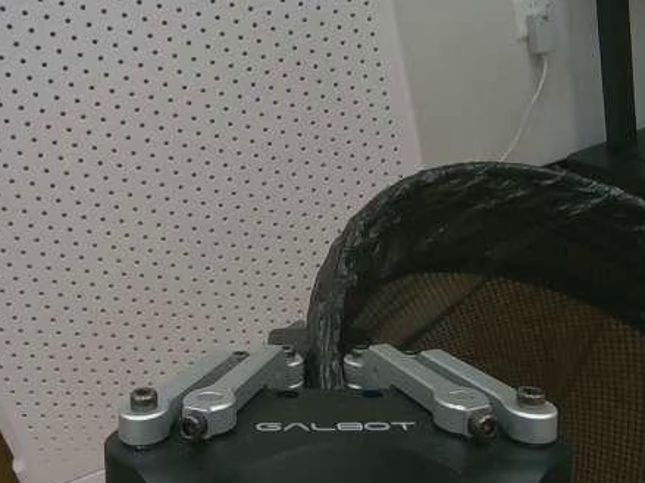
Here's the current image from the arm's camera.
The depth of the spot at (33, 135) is 53 centimetres.
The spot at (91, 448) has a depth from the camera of 66 centimetres.
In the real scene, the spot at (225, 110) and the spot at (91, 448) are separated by 41 centimetres, point to point.
